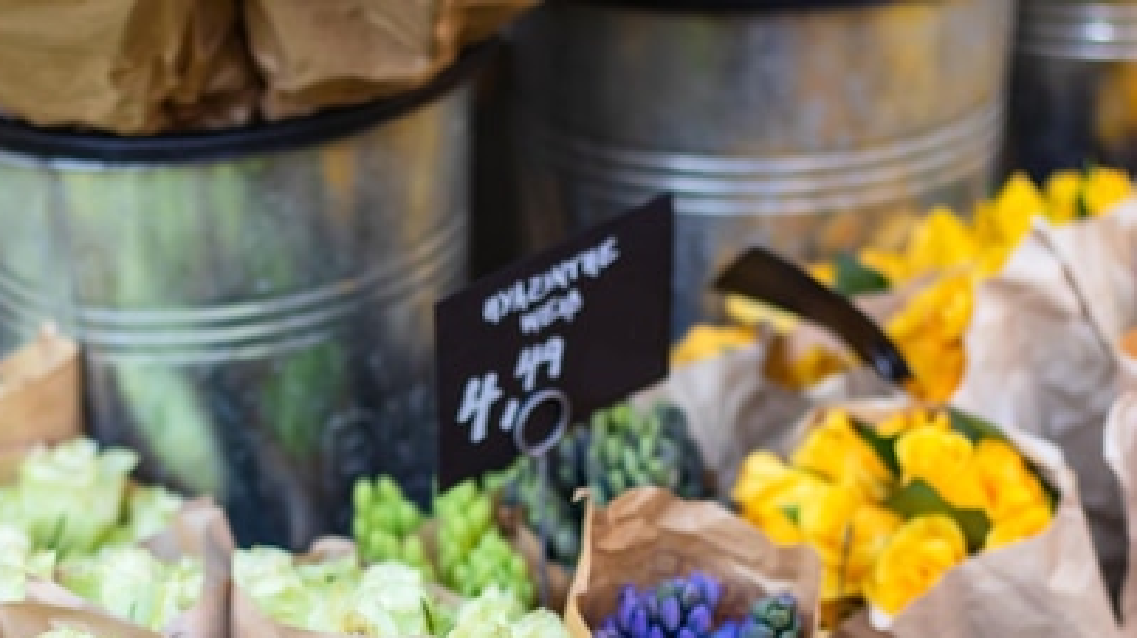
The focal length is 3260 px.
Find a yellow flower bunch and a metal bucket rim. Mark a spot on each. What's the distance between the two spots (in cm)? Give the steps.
Yellow flower bunch: pixel (892, 501), depth ≈ 174.9 cm
Metal bucket rim: pixel (184, 142), depth ≈ 180.3 cm
Gap in the image plane ≈ 43.0 cm
Depth gap = 180.3 - 174.9 = 5.4 cm
Straight-line distance = sqrt(gap in the image plane^2 + depth gap^2) = sqrt(43.0^2 + 5.4^2) = 43.3 cm
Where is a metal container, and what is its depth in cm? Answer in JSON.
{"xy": [235, 286], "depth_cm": 185.7}
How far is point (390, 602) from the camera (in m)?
1.575
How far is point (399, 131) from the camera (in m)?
1.857
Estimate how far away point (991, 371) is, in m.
1.831
